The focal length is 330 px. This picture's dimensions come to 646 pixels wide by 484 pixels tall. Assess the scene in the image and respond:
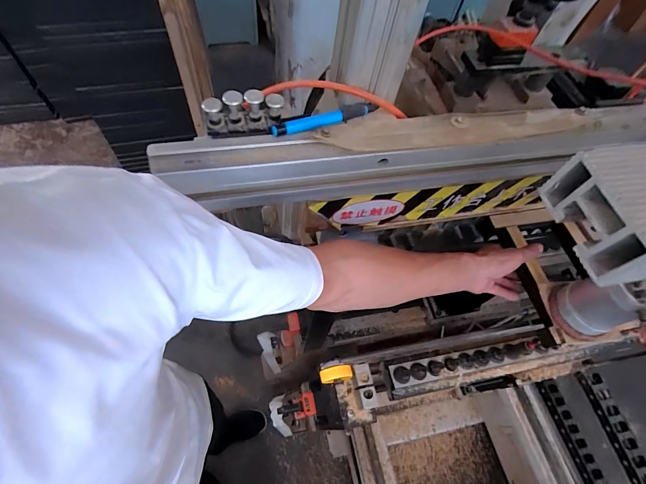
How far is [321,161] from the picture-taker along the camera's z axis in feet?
1.18

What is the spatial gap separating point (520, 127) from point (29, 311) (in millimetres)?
484

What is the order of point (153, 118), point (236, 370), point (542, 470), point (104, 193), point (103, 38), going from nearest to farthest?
point (104, 193) < point (103, 38) < point (153, 118) < point (542, 470) < point (236, 370)

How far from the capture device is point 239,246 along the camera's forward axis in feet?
0.90

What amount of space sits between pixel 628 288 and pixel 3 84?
5.296ft

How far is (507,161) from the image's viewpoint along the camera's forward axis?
1.461 feet

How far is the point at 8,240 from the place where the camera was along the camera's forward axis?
15.8 centimetres

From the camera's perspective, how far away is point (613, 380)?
169.1 cm

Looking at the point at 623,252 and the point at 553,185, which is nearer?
the point at 623,252

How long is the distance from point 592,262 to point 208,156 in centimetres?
32.2

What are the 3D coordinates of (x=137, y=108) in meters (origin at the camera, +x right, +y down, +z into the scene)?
(-0.382, -0.274, 0.668)

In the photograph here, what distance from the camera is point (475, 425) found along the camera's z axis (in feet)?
4.68

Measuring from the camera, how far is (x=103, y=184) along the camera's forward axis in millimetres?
203

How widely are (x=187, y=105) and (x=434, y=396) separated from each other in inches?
38.22

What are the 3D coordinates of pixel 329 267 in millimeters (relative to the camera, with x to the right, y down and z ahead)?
(7, 30, 376)

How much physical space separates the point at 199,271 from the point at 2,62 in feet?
4.23

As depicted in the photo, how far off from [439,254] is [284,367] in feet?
3.06

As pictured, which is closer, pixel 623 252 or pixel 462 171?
pixel 623 252

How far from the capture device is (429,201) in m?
0.49

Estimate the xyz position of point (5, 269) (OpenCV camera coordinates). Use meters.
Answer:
(-0.157, 0.014, 0.156)

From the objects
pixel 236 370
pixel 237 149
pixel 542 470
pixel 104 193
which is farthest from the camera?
pixel 236 370

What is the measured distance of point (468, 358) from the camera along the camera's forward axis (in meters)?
0.63

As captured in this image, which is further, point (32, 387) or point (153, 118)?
point (153, 118)
